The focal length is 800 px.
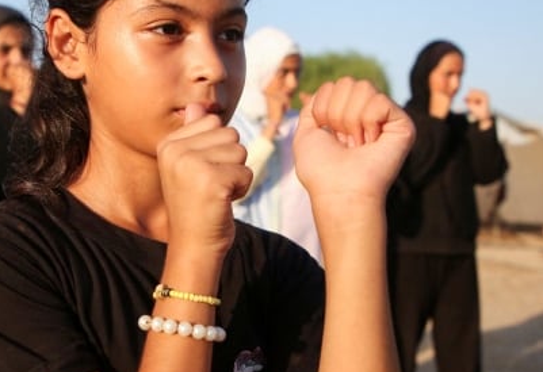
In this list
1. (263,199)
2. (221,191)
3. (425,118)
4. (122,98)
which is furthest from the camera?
(425,118)

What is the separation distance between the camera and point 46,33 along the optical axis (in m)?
1.39

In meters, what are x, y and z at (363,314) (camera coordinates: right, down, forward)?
(0.12, 0.18, 1.11)

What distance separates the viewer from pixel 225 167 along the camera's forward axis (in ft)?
3.38

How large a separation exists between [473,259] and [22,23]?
8.79 ft

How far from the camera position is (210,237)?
3.42ft

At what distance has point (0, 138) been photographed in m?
3.05

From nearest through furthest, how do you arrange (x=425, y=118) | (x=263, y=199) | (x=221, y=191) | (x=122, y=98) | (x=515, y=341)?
(x=221, y=191) < (x=122, y=98) < (x=263, y=199) < (x=425, y=118) < (x=515, y=341)

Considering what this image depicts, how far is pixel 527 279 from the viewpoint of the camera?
12922mm

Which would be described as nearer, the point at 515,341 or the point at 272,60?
the point at 272,60

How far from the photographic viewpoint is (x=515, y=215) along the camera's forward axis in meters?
19.1

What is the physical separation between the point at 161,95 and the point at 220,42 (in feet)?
0.41

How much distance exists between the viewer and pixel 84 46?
134 cm

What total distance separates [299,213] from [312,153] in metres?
2.39

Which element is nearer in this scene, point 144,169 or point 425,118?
point 144,169

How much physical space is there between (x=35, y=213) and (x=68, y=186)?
0.48 ft

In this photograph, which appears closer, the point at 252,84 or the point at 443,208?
the point at 252,84

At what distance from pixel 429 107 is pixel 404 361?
1.41m

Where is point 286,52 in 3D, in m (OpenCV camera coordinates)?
(0.06, -0.60, 3.67)

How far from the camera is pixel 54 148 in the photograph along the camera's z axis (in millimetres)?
1435

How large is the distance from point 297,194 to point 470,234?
1.38 m

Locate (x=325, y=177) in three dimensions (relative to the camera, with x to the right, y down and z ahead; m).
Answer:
(0.08, -0.01, 1.18)

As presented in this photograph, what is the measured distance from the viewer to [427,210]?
14.7ft
